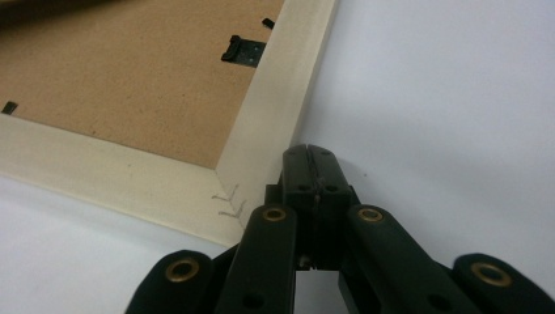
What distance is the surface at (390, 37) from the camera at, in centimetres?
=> The surface at (390, 37) sits about 17.2 centimetres away.
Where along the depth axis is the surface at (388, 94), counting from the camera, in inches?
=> I'd say 6.2 inches.
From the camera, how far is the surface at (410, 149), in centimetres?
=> Approximately 14.5 centimetres.
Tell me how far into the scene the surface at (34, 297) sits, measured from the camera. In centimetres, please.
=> The camera is 13.7 centimetres from the surface at (34, 297).
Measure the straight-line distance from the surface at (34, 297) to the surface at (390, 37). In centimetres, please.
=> Roughly 23.7 centimetres.
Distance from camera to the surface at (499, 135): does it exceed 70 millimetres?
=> yes
